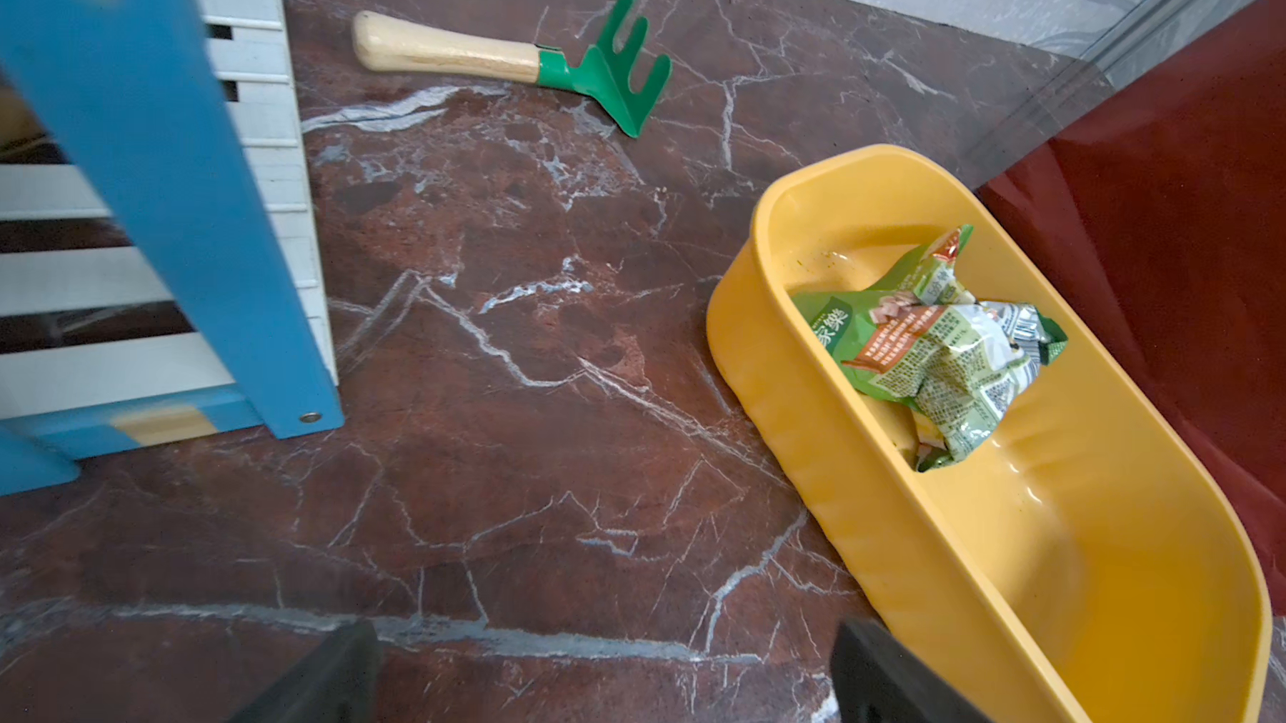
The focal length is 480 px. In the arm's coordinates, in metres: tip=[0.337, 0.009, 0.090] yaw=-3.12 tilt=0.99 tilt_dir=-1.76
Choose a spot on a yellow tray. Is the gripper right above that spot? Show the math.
Yellow tray: at (1056, 566)
Spot straight below the gripper: (531, 646)
Error right in the picture: about 0.271 m
Error up in the picture: about 0.033 m
Picture right, in the arm's axes = (cos(yaw), sin(yaw)) = (cos(-3.12), sin(-3.12)) = (-1.000, -0.022)
Picture up, in the arm's axes = (-sin(yaw), cos(yaw)) = (0.022, -1.000)
Move = error right * picture right + error up * picture up = 0.271 * (-1.000, -0.022) + 0.033 * (0.022, -1.000) = (-0.270, -0.039) m
New position = tip + move = (0.337, 0.009) + (-0.270, -0.039) = (0.067, -0.030) m
Length of the move = sqrt((-0.270)^2 + (-0.039)^2) = 0.273 m
Lined up (within 0.02 m)? 0.273 >= 0.02, so no
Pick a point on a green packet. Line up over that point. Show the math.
Green packet: at (931, 349)
Spot straight below the gripper: (531, 646)
Error right in the picture: about 0.163 m
Error up in the picture: about 0.109 m
Picture right, in the arm's axes = (cos(yaw), sin(yaw)) = (cos(-3.12), sin(-3.12)) = (-1.000, -0.022)
Picture up, in the arm's axes = (-sin(yaw), cos(yaw)) = (0.022, -1.000)
Move = error right * picture right + error up * picture up = 0.163 * (-1.000, -0.022) + 0.109 * (0.022, -1.000) = (-0.161, -0.113) m
New position = tip + move = (0.337, 0.009) + (-0.161, -0.113) = (0.176, -0.104) m
Length of the move = sqrt((-0.161)^2 + (-0.113)^2) = 0.197 m
Lined up before the move (within 0.02 m)? 0.197 >= 0.02, so no
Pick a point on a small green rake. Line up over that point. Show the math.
Small green rake: at (394, 46)
Spot straight below the gripper: (531, 646)
Error right in the picture: about -0.086 m
Error up in the picture: about 0.229 m
Picture right, in the arm's axes = (cos(yaw), sin(yaw)) = (cos(-3.12), sin(-3.12)) = (-1.000, -0.022)
Picture up, in the arm's axes = (-sin(yaw), cos(yaw)) = (0.022, -1.000)
Move = error right * picture right + error up * picture up = -0.086 * (-1.000, -0.022) + 0.229 * (0.022, -1.000) = (0.091, -0.227) m
New position = tip + move = (0.337, 0.009) + (0.091, -0.227) = (0.428, -0.218) m
Length of the move = sqrt(0.091^2 + (-0.227)^2) = 0.245 m
Lined up before the move (within 0.02 m)? 0.245 >= 0.02, so no
